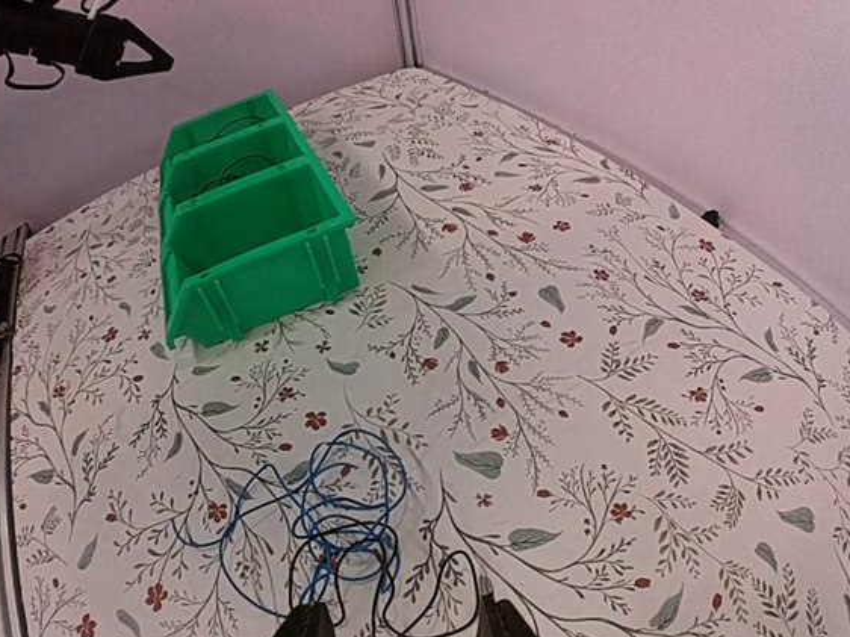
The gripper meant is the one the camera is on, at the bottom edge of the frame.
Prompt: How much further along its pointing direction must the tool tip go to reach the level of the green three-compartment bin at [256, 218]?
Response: Roughly 41.6 centimeters ahead of the tips.

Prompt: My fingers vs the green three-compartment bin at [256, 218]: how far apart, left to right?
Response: 13.0 centimeters to the left, roughly.

